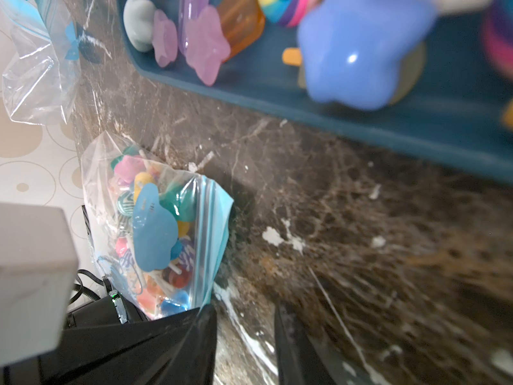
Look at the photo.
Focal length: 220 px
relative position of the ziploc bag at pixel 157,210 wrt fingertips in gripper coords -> left: 5.1cm, up: 2.3cm and forward: 4.3cm
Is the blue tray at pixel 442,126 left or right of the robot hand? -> right
